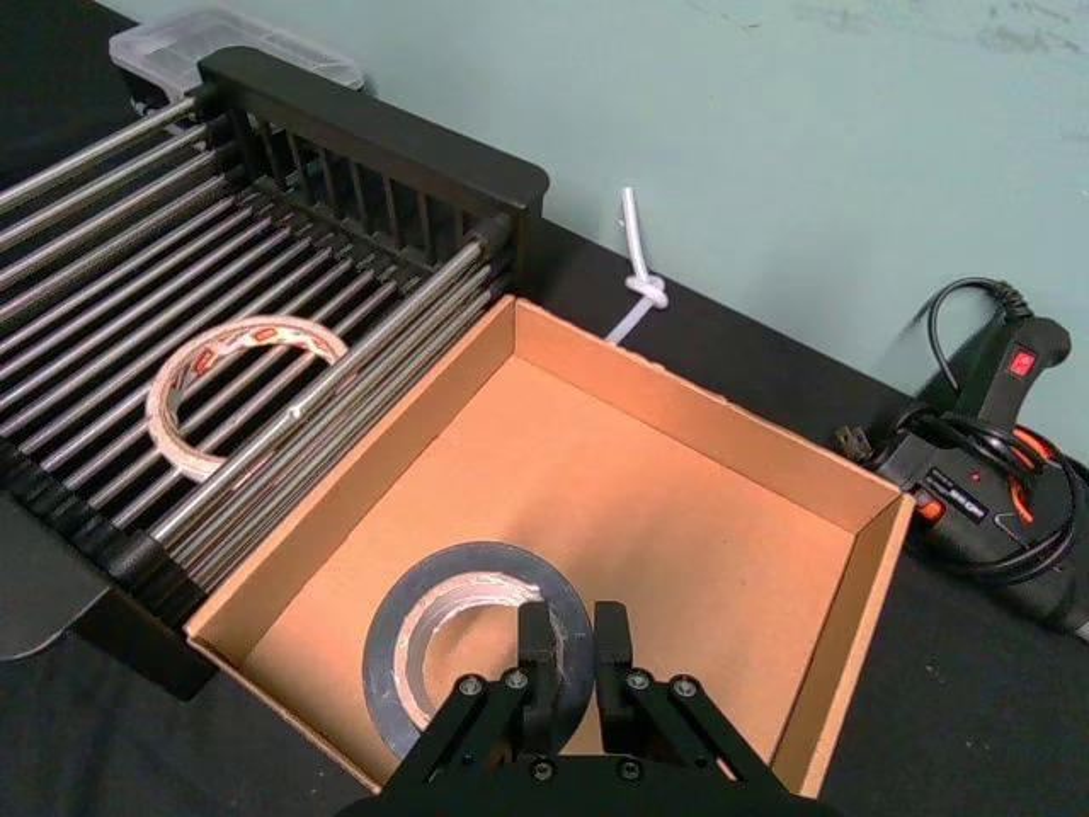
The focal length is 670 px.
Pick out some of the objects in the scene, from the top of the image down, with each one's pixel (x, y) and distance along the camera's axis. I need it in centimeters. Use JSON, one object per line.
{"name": "clear plastic container", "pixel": [165, 53], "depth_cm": 43.8}
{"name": "metal dish rack", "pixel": [273, 186], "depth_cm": 40.0}
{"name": "white plastic strip", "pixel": [650, 288], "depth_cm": 36.8}
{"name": "white tape roll", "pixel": [199, 356], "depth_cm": 31.9}
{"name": "black glue gun", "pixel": [997, 504], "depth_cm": 27.2}
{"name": "cardboard box", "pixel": [746, 557], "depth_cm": 29.0}

